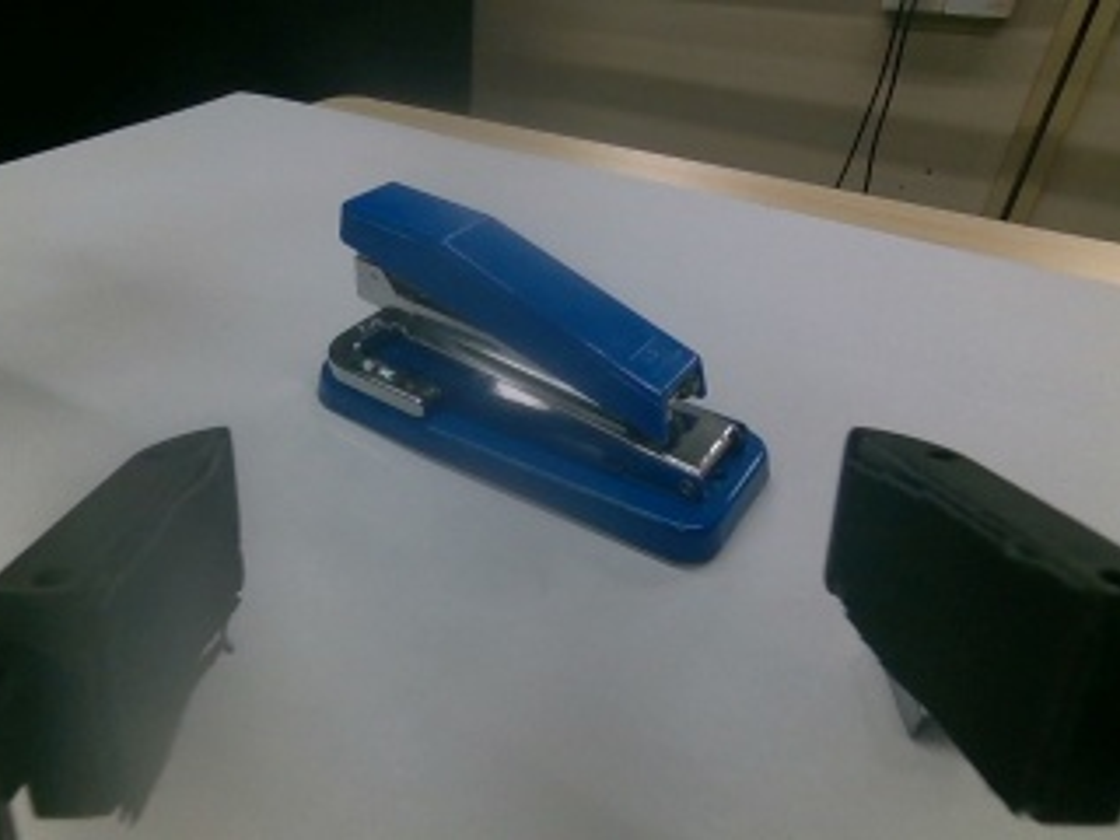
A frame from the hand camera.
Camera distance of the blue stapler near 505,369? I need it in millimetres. ~211 millimeters
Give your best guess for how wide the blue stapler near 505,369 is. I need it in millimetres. ~59 millimeters
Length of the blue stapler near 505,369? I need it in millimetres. ~130 millimeters
